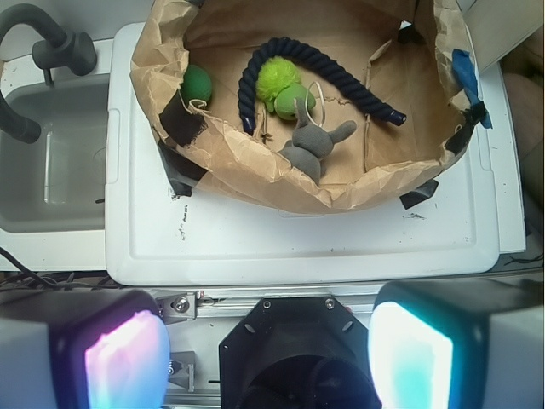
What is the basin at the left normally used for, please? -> Washing things with water.
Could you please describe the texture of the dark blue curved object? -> It has a twisted, rope-like texture with ridges spiralling along its length.
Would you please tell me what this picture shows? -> A camera above a gripper looks down at an open brown paper bag holding a dark blue rope-like item, a grey plush animal and some green round objects, on a white surface beside a grey sink.
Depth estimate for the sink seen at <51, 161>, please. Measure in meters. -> Roughly 0.339 m from the viewpoint.
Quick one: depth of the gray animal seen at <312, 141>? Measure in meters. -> The gray animal seen at <312, 141> sits about 0.251 m away.
